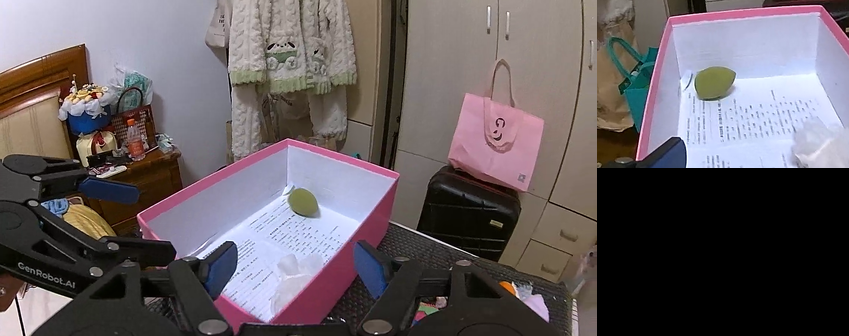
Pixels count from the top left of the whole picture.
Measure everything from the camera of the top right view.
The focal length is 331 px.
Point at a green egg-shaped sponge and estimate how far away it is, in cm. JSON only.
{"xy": [715, 82], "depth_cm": 43.7}
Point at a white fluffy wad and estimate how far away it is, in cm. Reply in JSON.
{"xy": [823, 154], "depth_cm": 30.6}
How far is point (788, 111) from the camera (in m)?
0.41
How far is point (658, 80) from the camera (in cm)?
30.6
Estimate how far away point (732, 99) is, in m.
0.43
